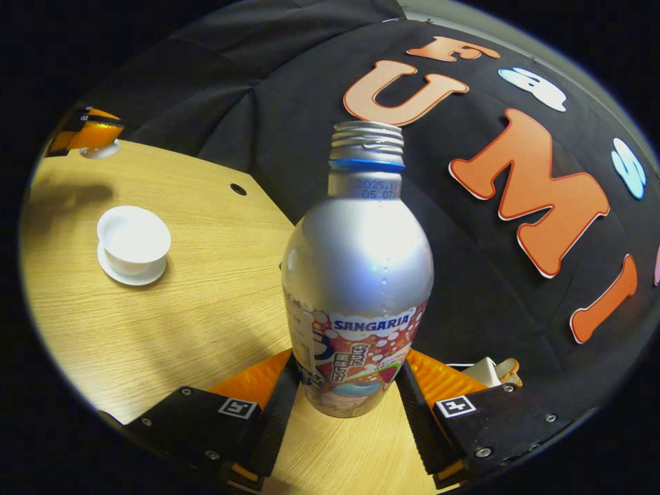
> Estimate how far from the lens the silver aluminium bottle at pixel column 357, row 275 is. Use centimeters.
About 6.5 centimeters from the camera.
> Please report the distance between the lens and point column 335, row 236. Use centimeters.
The camera is 6.9 centimeters from point column 335, row 236.
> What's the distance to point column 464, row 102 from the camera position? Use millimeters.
About 318 millimeters.
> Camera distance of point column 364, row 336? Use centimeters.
It's roughly 6.8 centimeters from the lens.
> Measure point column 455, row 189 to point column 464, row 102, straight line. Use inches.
10.1 inches
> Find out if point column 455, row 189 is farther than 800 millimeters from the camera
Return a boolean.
false
